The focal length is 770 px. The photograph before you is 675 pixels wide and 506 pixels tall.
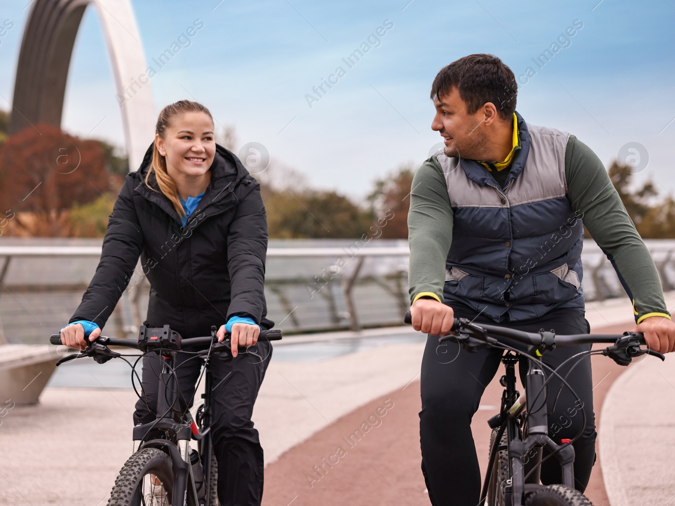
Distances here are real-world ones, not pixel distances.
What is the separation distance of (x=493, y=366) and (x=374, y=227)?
134 ft

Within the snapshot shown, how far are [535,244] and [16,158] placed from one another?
120 ft

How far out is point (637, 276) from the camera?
8.35 ft

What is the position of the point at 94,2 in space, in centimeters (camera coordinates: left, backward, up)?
(732, -2327, 753)

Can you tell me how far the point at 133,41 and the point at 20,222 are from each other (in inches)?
685

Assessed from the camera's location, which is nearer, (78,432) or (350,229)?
(78,432)

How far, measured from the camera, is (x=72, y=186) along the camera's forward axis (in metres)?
37.9

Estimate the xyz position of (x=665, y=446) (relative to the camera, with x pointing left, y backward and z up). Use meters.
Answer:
(-2.17, -5.07, -1.29)

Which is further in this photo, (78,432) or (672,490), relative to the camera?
(78,432)

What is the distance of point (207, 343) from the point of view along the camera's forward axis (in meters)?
2.72

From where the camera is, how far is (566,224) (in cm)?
285

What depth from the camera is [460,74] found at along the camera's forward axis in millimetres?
2744

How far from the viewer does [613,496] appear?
4.08 metres

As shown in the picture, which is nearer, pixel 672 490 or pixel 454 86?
pixel 454 86

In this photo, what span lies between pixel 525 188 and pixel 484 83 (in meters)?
0.41

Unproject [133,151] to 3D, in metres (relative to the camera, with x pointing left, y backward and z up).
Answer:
(5.37, -20.38, 2.66)

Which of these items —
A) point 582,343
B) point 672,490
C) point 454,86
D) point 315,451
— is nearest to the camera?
point 582,343

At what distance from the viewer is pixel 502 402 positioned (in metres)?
2.81

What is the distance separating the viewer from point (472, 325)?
2223 mm

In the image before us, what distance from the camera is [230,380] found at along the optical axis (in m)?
3.11

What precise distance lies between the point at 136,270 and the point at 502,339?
24.9 ft

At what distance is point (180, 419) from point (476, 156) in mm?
1442

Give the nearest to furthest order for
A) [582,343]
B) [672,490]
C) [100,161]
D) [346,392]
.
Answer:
1. [582,343]
2. [672,490]
3. [346,392]
4. [100,161]
